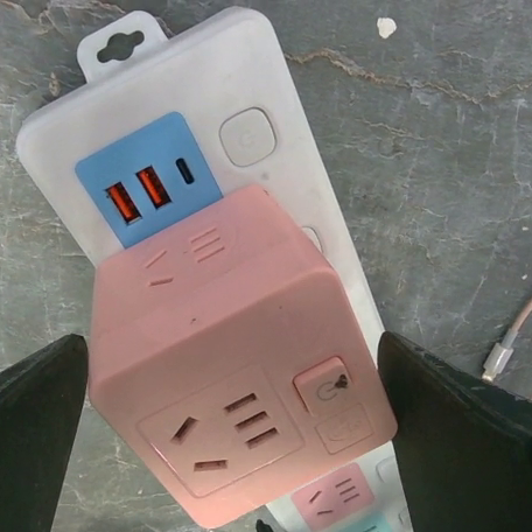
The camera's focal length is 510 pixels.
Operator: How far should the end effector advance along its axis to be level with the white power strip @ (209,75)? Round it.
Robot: Roughly 5 cm
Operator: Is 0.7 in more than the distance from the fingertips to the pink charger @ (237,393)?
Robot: No
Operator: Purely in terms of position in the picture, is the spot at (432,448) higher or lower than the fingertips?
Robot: Lower
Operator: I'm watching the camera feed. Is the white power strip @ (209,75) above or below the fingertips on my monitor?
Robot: Above
